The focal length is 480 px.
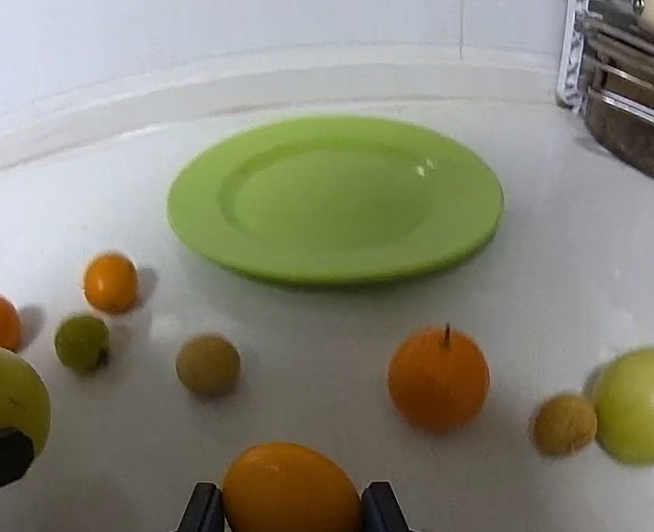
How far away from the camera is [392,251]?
25.8cm

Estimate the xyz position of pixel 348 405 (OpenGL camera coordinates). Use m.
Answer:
(0.010, -0.058, -0.196)

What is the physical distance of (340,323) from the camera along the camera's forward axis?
23.4 cm

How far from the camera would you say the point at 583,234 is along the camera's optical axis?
29.8cm

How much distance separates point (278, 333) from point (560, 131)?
0.39 m

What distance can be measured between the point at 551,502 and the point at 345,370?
10.6cm

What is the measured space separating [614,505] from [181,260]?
0.26m

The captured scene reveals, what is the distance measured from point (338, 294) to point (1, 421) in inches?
6.79

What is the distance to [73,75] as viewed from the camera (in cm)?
43.5

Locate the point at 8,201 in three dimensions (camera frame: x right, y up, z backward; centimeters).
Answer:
(-30.1, 7.8, -38.7)

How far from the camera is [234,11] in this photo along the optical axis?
1.416 feet

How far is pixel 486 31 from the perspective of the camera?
47.3 cm

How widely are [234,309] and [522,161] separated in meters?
0.28

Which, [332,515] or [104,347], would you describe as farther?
[104,347]

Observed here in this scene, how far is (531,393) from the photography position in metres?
0.20

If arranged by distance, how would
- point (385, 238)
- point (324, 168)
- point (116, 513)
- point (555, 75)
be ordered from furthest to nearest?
point (555, 75) → point (324, 168) → point (385, 238) → point (116, 513)

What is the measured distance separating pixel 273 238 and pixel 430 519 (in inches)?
7.21

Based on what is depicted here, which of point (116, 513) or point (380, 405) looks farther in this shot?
point (380, 405)

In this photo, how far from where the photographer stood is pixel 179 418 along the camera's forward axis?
0.19 m

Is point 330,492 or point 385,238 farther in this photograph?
point 385,238

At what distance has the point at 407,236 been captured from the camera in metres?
0.27

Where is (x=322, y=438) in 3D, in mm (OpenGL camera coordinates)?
(-1, -69, -183)

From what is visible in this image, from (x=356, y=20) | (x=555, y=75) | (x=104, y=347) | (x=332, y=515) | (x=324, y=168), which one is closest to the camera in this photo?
(x=332, y=515)
